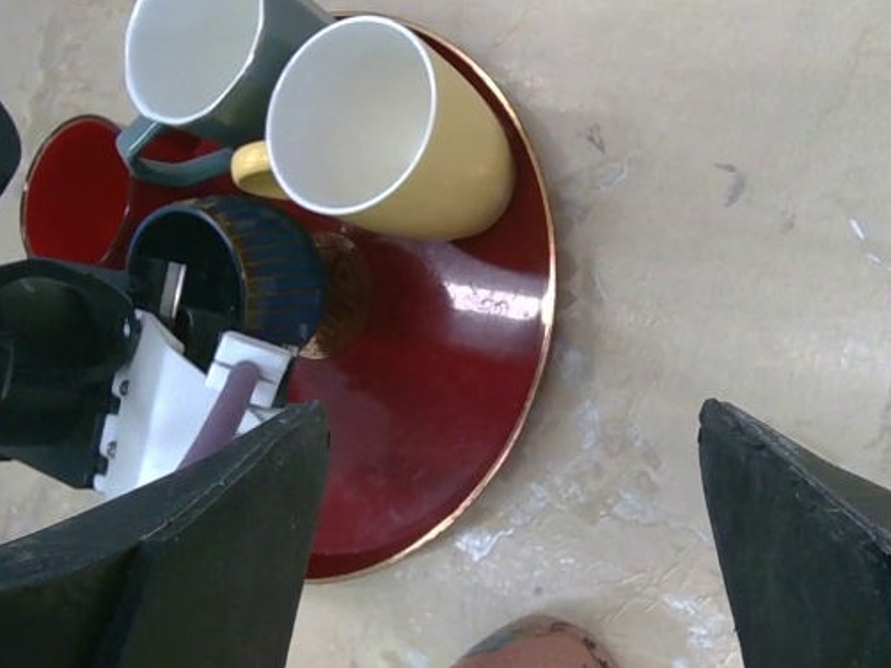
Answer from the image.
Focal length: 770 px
<question>To help a person at the camera spot the yellow mug at 382,153, should I tell them it's right or left of the glossy red mug at 84,203?</question>
<answer>right</answer>
<question>Using pixel coordinates with the origin at the top-left corner, does the glossy red mug at 84,203 have a larger x value than the yellow mug at 382,153?</question>
<answer>no</answer>
